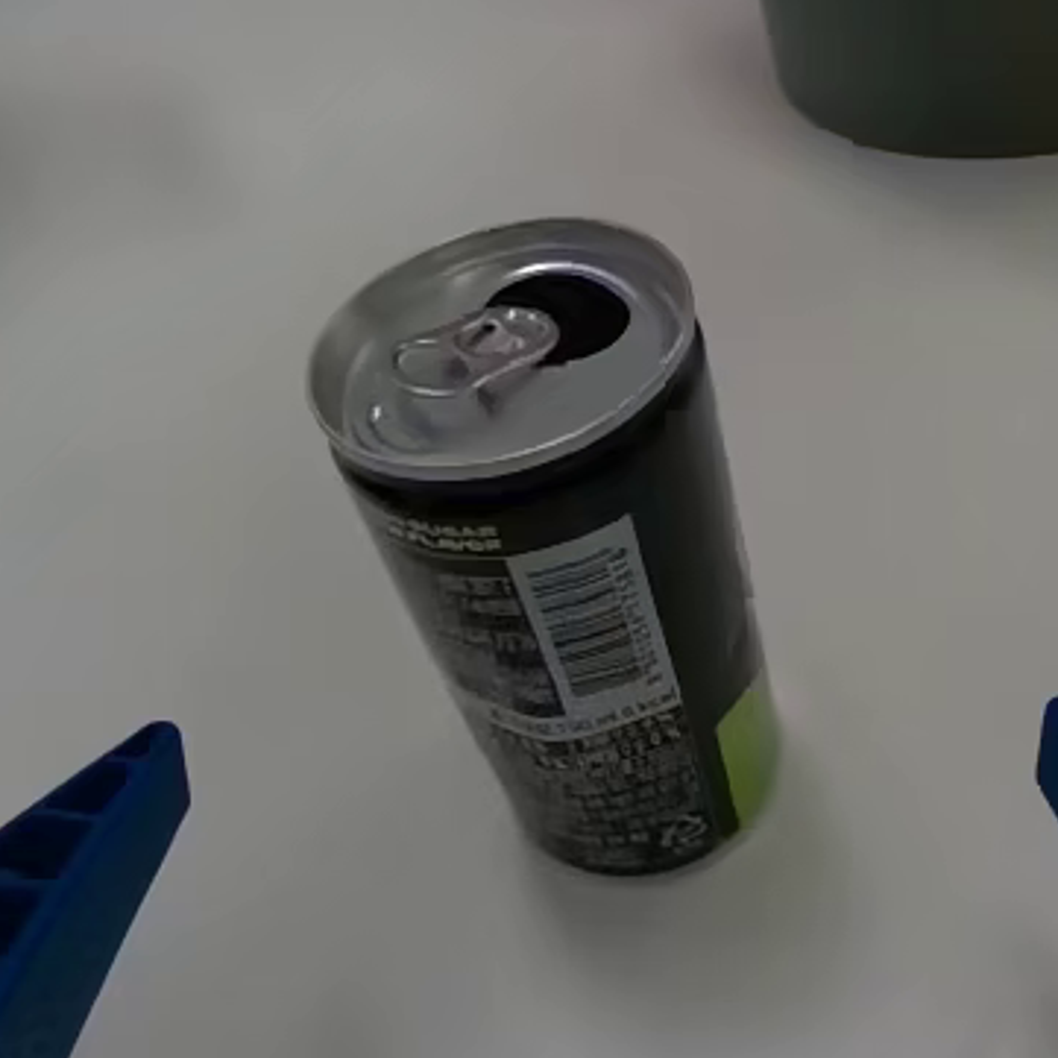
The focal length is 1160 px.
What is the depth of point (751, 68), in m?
0.42
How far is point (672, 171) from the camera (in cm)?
37.7
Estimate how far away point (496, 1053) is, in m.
0.18
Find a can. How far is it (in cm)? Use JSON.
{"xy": [546, 464], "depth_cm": 13.4}
